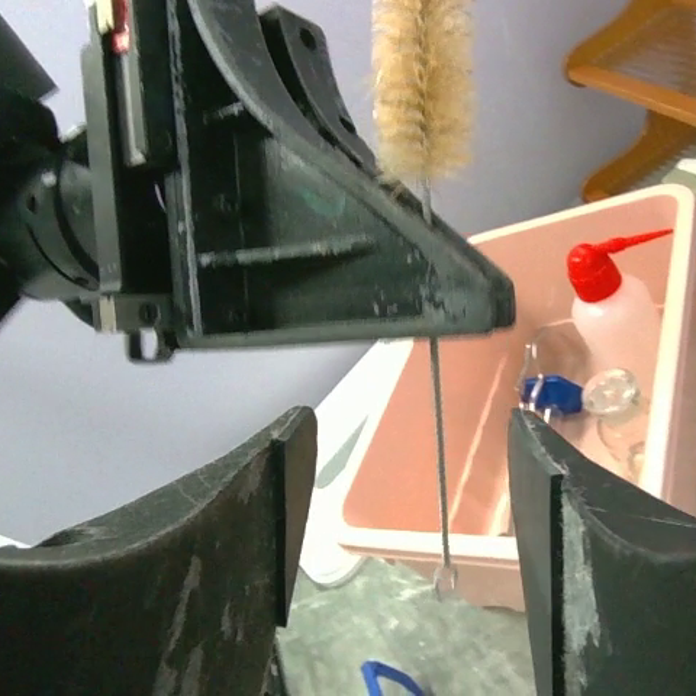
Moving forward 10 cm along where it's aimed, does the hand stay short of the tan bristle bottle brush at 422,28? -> No.
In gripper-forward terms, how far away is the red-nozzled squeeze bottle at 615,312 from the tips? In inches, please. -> 8.9 in.
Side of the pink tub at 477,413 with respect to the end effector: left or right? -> Right.
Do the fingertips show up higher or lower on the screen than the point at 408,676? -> Higher.
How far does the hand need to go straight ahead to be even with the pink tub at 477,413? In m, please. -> 0.221 m.
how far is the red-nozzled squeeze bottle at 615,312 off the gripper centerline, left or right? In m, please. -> Right: 0.133 m.
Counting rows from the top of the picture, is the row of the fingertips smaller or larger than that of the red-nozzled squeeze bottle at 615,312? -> Larger.
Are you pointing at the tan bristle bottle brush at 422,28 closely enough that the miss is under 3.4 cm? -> No.
